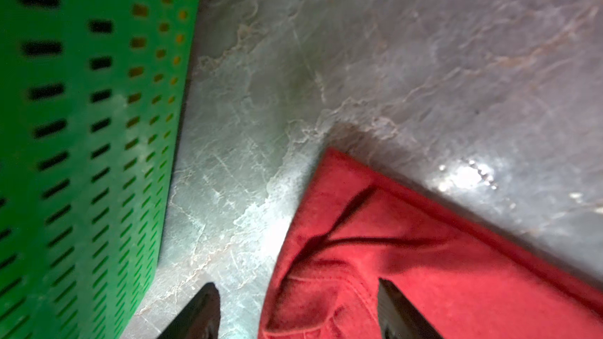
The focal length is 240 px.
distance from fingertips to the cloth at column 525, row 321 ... 4 inches
